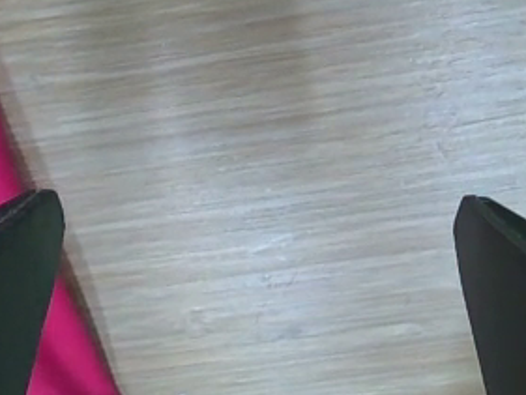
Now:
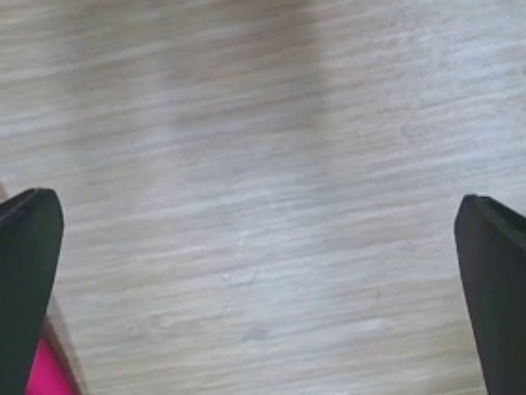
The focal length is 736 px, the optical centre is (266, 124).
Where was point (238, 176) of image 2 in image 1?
[283, 182]
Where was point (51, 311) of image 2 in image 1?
[90, 305]
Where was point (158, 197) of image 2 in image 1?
[207, 198]
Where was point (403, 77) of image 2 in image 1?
[442, 96]
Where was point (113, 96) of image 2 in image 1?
[172, 101]
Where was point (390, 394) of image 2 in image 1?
out of view
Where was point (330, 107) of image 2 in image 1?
[373, 121]
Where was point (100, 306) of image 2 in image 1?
[144, 299]
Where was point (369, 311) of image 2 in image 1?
[398, 316]
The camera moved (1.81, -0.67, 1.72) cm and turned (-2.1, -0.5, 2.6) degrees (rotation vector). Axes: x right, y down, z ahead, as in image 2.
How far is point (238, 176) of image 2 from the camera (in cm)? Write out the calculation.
In image 1: (283, 182)
Lens distortion: small
Corrected for the turn = (283, 182) rotated by (2.1, 0.5, -2.6) degrees = (291, 154)
Shift in x = 291 - 238 = 53 px
Pixels from centre = 291 - 266 = 25 px
Depth = (focal length · move right - pixels from centre · move ahead) / shift = (736 · 1.81 - 25 · 1.72) / 53 = (1332.16 - 43) / 53 = 1289.16 / 53 = 24.3 cm
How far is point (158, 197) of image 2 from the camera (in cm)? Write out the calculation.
In image 1: (207, 198)
Lens distortion: small
Corrected for the turn = (207, 198) rotated by (2.1, 0.5, -2.6) degrees = (216, 173)
Shift in x = 216 - 158 = 58 px
Pixels from centre = 216 - 266 = -50 px
Depth = (focal length · move right - pixels from centre · move ahead) / shift = (736 · 1.81 - (-50) · 1.72) / 58 = (1332.16 - (-86)) / 58 = 1418.16 / 58 = 24.5 cm
